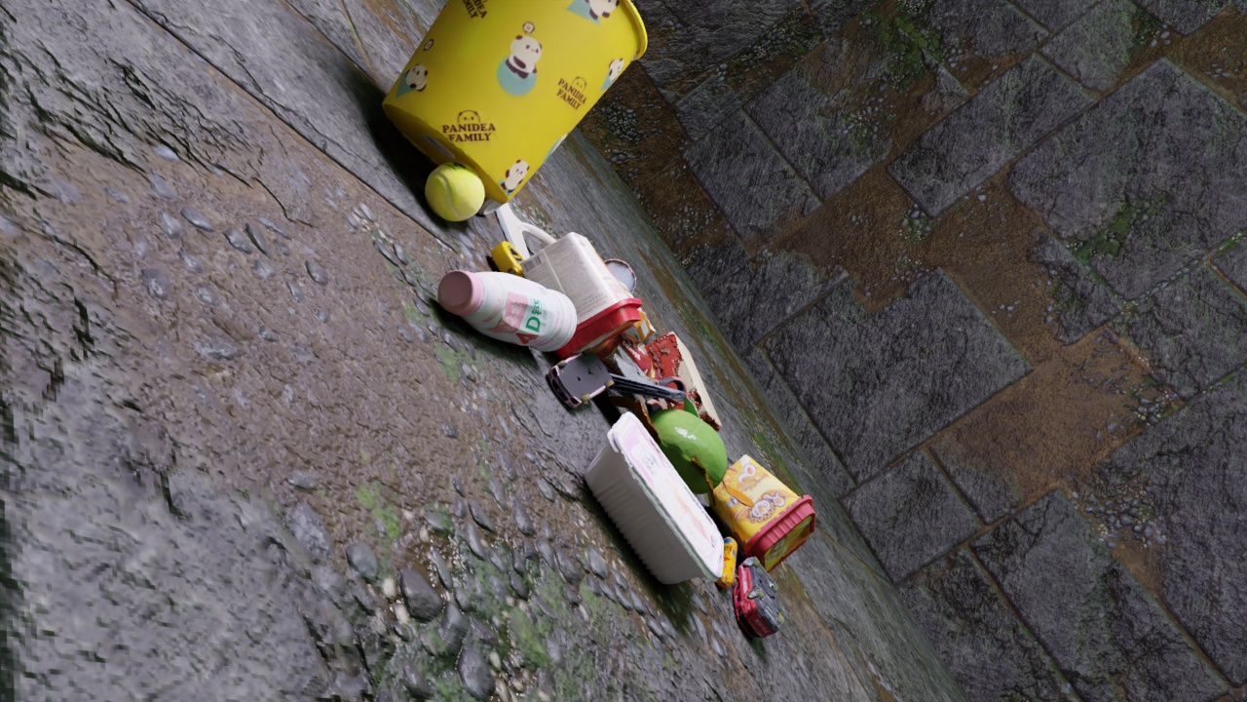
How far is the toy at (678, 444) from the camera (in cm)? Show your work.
Edge pixels: (617, 397), (709, 506)
True span ≈ 17.8 cm
Span in the image = sqrt((709 - 617)^2 + (506 - 397)^2) = 143 px
Focal length ≈ 890 px
Distance from the camera = focal length * true span / span in the image = 890 * 17.8 / 143 = 110.8 cm
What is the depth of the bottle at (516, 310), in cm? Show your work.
Edge pixels: (438, 290), (577, 325)
True span ≈ 14.4 cm
Span in the image = sqrt((577 - 438)^2 + (325 - 290)^2) = 143 px
Distance from the camera = focal length * true span / span in the image = 890 * 14.4 / 143 = 89.6 cm
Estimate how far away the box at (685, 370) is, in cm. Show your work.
Edge pixels: (668, 331), (718, 431)
True span ≈ 17.7 cm
Span in the image = sqrt((718 - 668)^2 + (431 - 331)^2) = 112 px
Distance from the camera = focal length * true span / span in the image = 890 * 17.7 / 112 = 140.7 cm
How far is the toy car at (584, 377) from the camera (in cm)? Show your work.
Edge pixels: (555, 395), (603, 362)
True span ≈ 6.6 cm
Span in the image = sqrt((603 - 555)^2 + (395 - 362)^2) = 58 px
Distance from the camera = focal length * true span / span in the image = 890 * 6.6 / 58 = 101.3 cm
